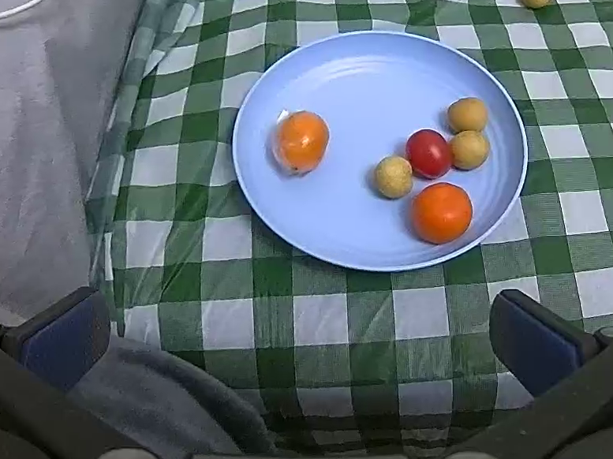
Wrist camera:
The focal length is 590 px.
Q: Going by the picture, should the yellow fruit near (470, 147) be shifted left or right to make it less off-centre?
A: left
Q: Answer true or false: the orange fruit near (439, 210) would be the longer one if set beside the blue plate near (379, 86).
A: false
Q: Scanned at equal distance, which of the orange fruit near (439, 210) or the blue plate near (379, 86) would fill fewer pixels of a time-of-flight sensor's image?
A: the orange fruit
